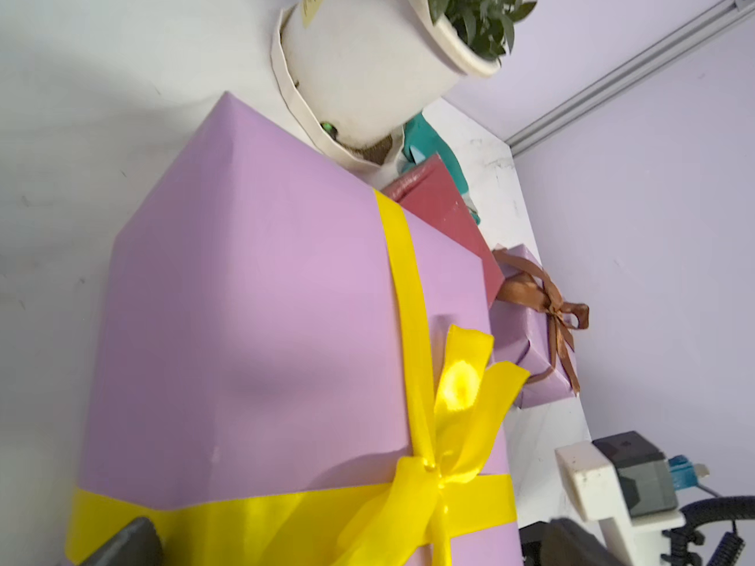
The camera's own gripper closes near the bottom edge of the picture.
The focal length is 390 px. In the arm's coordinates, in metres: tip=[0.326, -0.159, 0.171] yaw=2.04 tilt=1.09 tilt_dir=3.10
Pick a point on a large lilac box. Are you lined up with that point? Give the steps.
Large lilac box: pixel (246, 398)
Going straight down, the gripper lands at: (320, 537)
Error right in the image: about -0.026 m
Error up in the image: about 0.031 m
Image right, in the arm's axes = (cos(yaw), sin(yaw)) = (cos(2.04), sin(2.04)) = (-0.452, 0.892)
Image up, in the arm's axes = (-sin(yaw), cos(yaw)) = (-0.892, -0.452)
Move = error right * image right + error up * image up = -0.026 * (-0.452, 0.892) + 0.031 * (-0.892, -0.452) = (-0.016, -0.037) m
Target = tip + move = (0.326, -0.159) + (-0.016, -0.037) = (0.310, -0.196) m
Distance to move = sqrt((-0.016)^2 + (-0.037)^2) = 0.040 m
Lined up (within 0.02 m)? 0.040 >= 0.02, so no
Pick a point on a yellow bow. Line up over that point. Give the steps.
Yellow bow: pixel (342, 537)
Going straight down, the gripper lands at: (320, 537)
Error right in the image: about 0.006 m
Error up in the image: about -0.001 m
Image right, in the arm's axes = (cos(yaw), sin(yaw)) = (cos(2.04), sin(2.04)) = (-0.452, 0.892)
Image up, in the arm's axes = (-sin(yaw), cos(yaw)) = (-0.892, -0.452)
Move = error right * image right + error up * image up = 0.006 * (-0.452, 0.892) + (-0.001) * (-0.892, -0.452) = (-0.002, 0.006) m
Target = tip + move = (0.326, -0.159) + (-0.002, 0.006) = (0.324, -0.153) m
Distance to move = sqrt((-0.002)^2 + 0.006^2) = 0.006 m
Lined up to begin with (within 0.02 m)? 0.006 < 0.02, so yes
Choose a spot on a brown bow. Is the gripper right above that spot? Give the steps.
Brown bow: pixel (523, 292)
Going straight down, the gripper lands at: (320, 537)
Error right in the image: about 0.304 m
Error up in the image: about 0.200 m
Image right, in the arm's axes = (cos(yaw), sin(yaw)) = (cos(2.04), sin(2.04)) = (-0.452, 0.892)
Image up, in the arm's axes = (-sin(yaw), cos(yaw)) = (-0.892, -0.452)
Move = error right * image right + error up * image up = 0.304 * (-0.452, 0.892) + 0.200 * (-0.892, -0.452) = (-0.316, 0.181) m
Target = tip + move = (0.326, -0.159) + (-0.316, 0.181) = (0.010, 0.022) m
Distance to move = sqrt((-0.316)^2 + 0.181^2) = 0.364 m
Lined up (within 0.02 m)? 0.364 >= 0.02, so no
